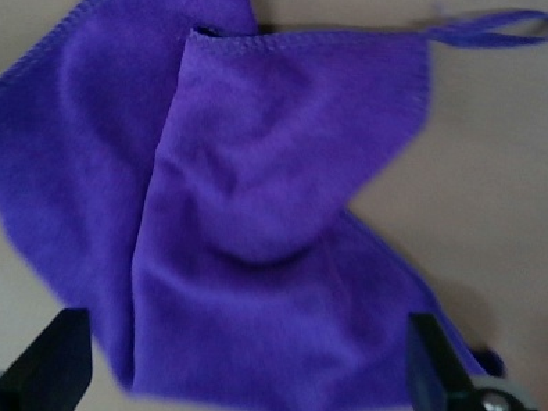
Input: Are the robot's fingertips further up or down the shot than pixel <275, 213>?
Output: Down.
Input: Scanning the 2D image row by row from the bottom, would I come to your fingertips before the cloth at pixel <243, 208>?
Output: Yes.
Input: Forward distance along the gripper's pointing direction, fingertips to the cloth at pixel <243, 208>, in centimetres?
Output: About 6.0 cm.
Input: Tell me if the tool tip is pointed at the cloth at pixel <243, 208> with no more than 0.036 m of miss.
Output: Yes.
